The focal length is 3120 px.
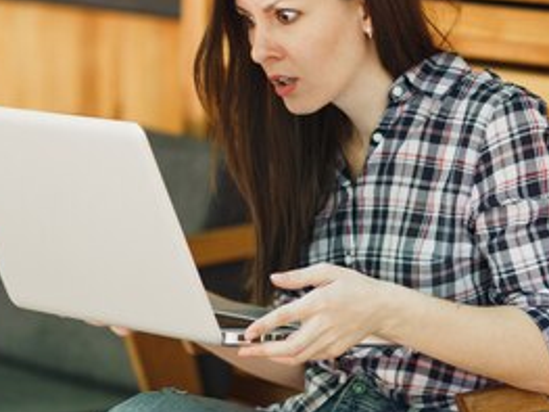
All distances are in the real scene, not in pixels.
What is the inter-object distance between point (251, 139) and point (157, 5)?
1682 mm

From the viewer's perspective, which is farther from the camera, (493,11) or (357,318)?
(493,11)

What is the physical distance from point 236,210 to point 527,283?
1.59m

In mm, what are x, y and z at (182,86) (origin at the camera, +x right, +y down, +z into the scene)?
(-157, -204, 5361)

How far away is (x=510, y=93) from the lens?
352cm

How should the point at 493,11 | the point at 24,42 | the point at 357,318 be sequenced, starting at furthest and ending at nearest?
the point at 24,42 → the point at 493,11 → the point at 357,318

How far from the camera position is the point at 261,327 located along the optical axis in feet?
10.6

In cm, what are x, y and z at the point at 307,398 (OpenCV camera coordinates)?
(4, 23, 370)

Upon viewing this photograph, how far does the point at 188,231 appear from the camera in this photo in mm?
4909

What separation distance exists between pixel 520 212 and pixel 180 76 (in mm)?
2055

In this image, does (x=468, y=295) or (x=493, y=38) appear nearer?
(x=468, y=295)

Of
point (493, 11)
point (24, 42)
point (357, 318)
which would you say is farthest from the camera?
point (24, 42)

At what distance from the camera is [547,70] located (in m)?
4.54

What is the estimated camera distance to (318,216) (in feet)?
12.2

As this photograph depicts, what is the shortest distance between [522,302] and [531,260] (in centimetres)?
5

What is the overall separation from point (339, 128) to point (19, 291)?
45 centimetres

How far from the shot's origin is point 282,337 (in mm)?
3335

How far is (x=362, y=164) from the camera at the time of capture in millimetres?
3718

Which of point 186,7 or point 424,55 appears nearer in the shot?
point 424,55

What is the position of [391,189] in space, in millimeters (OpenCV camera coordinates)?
(134, -19, 3582)

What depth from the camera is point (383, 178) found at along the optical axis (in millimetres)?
3593

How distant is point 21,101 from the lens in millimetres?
6013

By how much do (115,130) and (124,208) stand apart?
0.10m
